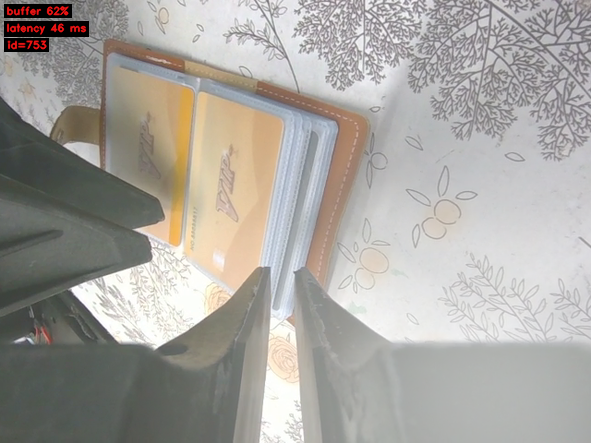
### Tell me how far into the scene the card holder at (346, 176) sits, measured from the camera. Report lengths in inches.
6.1

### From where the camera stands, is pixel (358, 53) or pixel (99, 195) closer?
pixel (358, 53)

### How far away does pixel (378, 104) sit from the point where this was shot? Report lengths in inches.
5.9

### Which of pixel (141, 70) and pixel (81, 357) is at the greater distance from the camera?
pixel (141, 70)

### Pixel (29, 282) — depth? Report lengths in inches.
6.3

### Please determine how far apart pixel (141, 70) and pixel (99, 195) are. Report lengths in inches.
2.6

